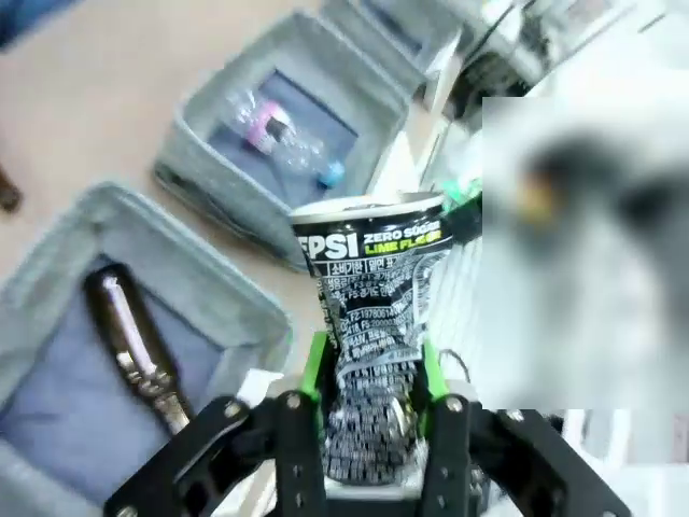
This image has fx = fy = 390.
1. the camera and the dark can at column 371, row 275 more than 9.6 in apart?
no
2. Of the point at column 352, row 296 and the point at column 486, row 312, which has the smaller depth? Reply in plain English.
Of the point at column 352, row 296 and the point at column 486, row 312, the one in front from the camera's view is the point at column 352, row 296.
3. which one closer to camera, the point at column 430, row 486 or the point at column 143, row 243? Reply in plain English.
Between the point at column 430, row 486 and the point at column 143, row 243, the one that comes first in depth is the point at column 430, row 486.
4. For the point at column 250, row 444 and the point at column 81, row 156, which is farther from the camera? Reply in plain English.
Between the point at column 250, row 444 and the point at column 81, row 156, the more distant from the lens is the point at column 81, row 156.
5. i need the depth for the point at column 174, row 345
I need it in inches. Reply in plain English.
The distance from the camera to the point at column 174, row 345 is 13.7 in.
